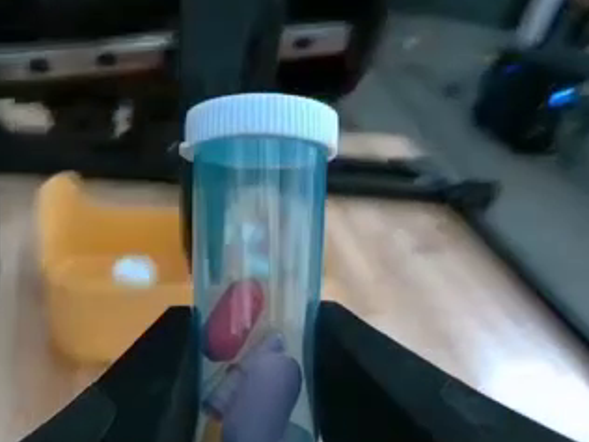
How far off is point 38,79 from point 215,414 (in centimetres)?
12.2

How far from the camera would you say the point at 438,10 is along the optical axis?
4.897m

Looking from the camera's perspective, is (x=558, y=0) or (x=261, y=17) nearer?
(x=261, y=17)

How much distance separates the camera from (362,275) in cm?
58.7

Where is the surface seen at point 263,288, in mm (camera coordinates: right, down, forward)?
(-5, 10, 92)

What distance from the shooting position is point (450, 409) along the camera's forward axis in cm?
7.1

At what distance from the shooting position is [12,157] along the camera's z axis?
566 mm

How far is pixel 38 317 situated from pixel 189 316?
370 millimetres

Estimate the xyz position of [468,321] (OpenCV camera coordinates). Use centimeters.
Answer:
(15.2, 9.0, 56.8)

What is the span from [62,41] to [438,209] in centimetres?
62.9

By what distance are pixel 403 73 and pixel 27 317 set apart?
4.255 meters

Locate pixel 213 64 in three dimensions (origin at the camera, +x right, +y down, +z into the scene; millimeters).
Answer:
(-21, -39, 153)

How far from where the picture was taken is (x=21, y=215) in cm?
52.0

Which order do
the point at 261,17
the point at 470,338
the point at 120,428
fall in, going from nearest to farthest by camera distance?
the point at 120,428, the point at 261,17, the point at 470,338

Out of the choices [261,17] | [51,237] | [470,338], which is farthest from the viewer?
[470,338]

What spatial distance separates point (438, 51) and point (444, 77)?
0.460 meters

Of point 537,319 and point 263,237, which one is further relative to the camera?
point 537,319

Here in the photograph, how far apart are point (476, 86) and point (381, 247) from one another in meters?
3.984

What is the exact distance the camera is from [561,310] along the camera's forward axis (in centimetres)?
60.5

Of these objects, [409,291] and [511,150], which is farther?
[511,150]

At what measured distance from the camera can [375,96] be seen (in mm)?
3864

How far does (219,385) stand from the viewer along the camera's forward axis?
91 mm

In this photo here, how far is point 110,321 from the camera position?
1.227 ft
